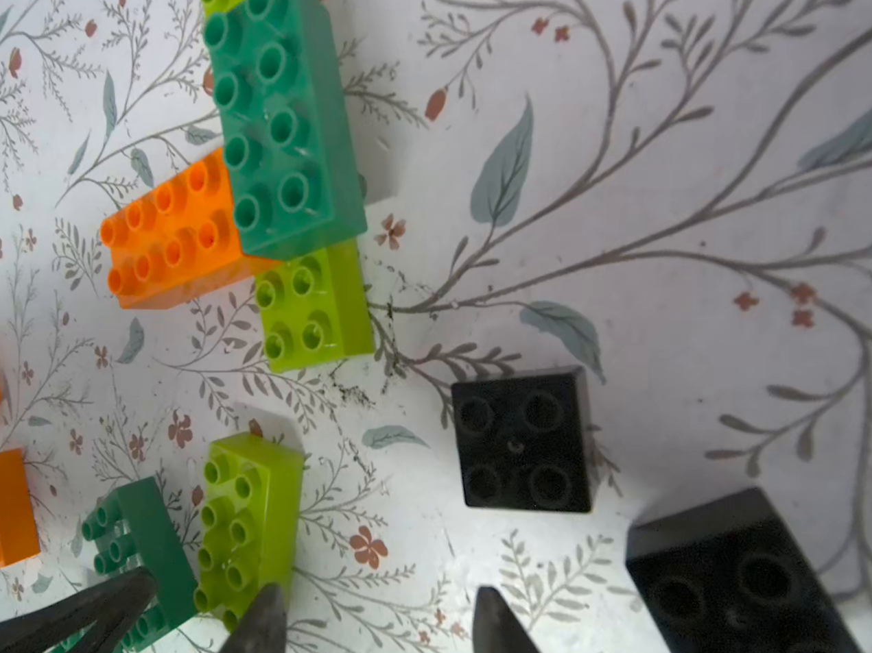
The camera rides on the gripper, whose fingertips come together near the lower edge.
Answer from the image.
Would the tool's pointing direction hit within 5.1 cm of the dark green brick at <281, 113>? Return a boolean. False
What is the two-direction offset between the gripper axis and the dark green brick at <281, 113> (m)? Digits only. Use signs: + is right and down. (-0.026, -0.086)
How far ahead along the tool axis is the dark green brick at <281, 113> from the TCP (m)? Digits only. 0.069
